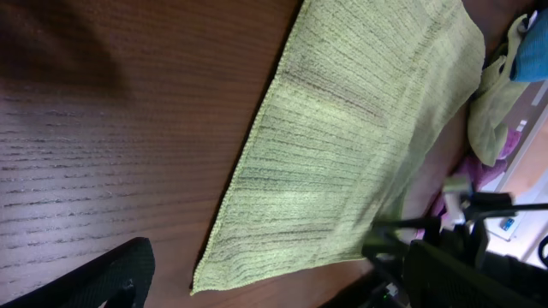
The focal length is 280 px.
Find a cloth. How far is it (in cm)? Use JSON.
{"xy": [497, 94], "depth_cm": 40.8}
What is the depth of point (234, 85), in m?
0.16
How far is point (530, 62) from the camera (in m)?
0.37
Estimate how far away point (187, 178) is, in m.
0.16
